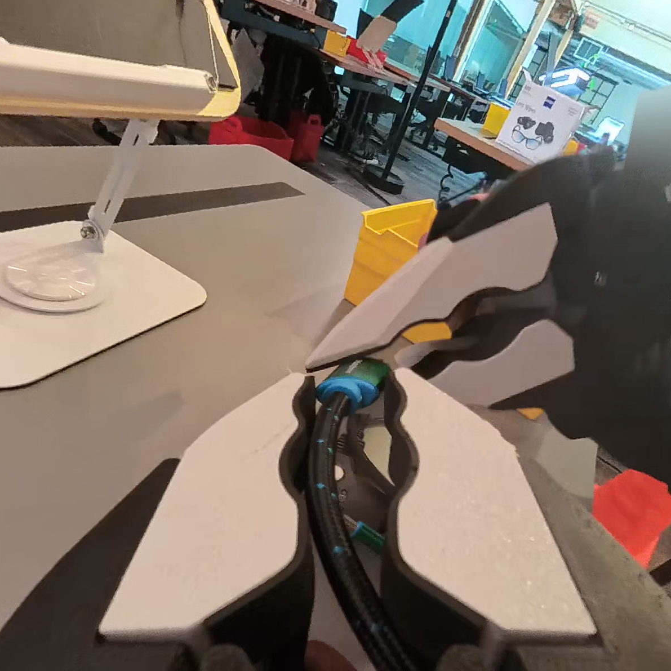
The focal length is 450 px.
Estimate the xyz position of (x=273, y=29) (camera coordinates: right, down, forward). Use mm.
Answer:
(-302, -1491, 2598)

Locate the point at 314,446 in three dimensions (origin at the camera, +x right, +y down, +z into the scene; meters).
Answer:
(-0.005, 0.027, 0.104)

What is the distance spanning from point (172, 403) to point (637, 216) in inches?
11.83

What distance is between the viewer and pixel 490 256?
0.16 meters

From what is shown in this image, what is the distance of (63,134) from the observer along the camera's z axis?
2.58 m

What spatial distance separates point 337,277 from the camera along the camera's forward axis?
61.7 cm

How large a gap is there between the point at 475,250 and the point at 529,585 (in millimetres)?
120

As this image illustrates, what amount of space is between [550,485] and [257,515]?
0.180 feet

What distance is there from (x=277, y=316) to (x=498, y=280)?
1.130 ft

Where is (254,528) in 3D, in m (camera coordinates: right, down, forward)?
(-0.014, 0.033, 0.073)

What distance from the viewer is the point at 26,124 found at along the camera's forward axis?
2.52 metres

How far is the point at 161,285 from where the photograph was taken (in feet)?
1.50

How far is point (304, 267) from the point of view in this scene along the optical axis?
1.989ft

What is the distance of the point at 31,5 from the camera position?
0.949ft

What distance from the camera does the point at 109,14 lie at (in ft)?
1.10

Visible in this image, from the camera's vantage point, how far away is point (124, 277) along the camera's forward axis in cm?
44.7
